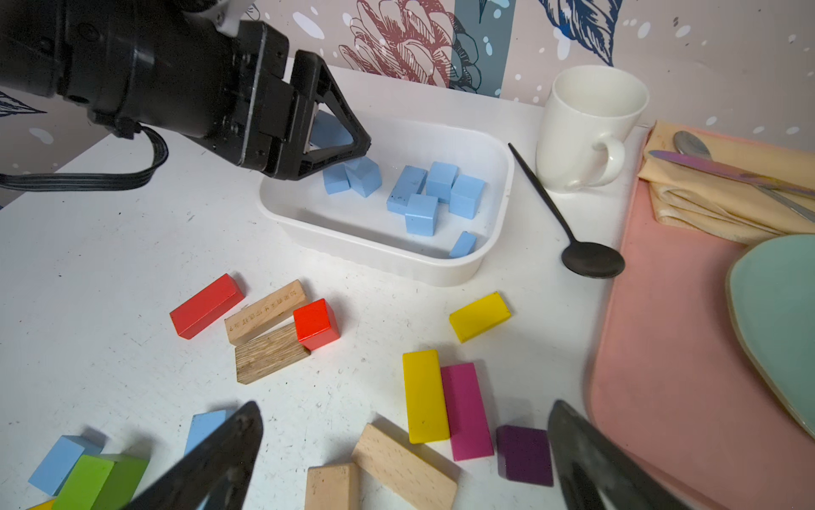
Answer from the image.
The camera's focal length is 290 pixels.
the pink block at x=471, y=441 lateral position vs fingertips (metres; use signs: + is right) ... 0.05
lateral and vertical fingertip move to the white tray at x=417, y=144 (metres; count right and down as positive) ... 0.01, -0.04
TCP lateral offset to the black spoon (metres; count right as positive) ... 0.17
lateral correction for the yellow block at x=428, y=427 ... right
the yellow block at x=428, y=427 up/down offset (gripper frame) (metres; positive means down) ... 0.11
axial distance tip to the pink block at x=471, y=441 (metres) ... 0.07
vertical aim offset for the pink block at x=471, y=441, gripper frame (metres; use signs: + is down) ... 0.12
